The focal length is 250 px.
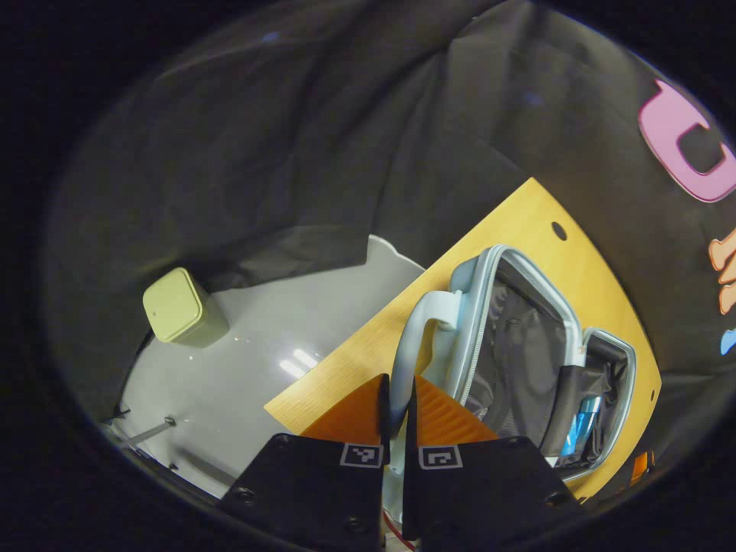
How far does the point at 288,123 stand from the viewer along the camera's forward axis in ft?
1.076

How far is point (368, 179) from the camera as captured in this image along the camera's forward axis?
23.84 inches

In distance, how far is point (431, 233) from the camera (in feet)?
2.802

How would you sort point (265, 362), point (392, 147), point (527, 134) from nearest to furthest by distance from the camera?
point (527, 134) → point (392, 147) → point (265, 362)

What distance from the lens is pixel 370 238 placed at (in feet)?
3.348

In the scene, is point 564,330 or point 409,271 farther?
point 409,271

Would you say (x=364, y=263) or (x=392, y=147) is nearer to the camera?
(x=392, y=147)

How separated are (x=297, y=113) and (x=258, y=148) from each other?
94 mm

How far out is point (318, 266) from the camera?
0.850m

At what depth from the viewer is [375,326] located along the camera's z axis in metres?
0.204

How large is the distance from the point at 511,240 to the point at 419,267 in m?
0.729

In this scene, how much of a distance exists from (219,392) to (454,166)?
3.689 ft

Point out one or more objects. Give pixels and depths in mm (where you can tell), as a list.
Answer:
- suitcase (527, 345): 240 mm
- small green bin (178, 307)
- blue bottle (582, 425): 203 mm
- grey floor (258, 353): 760 mm
- wooden table (527, 222)

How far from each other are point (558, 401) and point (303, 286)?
0.845 metres

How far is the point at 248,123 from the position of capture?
273 millimetres

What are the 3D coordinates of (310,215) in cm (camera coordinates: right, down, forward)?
(-15.8, -18.3, 63.4)

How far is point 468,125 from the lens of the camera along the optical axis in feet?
1.517

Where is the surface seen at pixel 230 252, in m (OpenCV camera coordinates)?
(-0.376, -0.072, 0.590)
